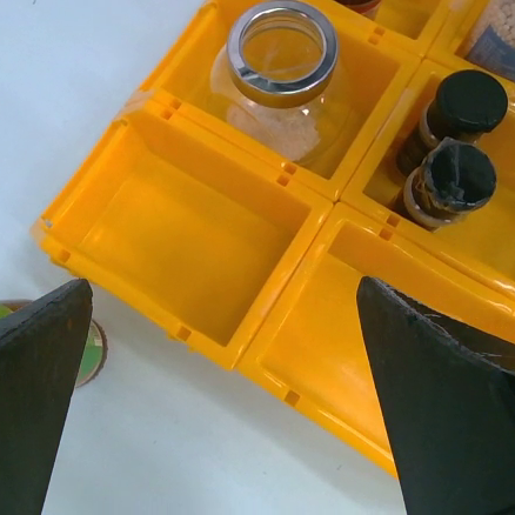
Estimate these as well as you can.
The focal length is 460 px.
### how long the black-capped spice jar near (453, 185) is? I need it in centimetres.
Probably 5.4 cm.

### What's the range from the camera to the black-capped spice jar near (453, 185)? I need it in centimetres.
25.2 cm.

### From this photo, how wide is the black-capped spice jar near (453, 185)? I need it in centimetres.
Close to 3.8 cm.

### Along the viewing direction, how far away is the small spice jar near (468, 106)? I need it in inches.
10.5 in.

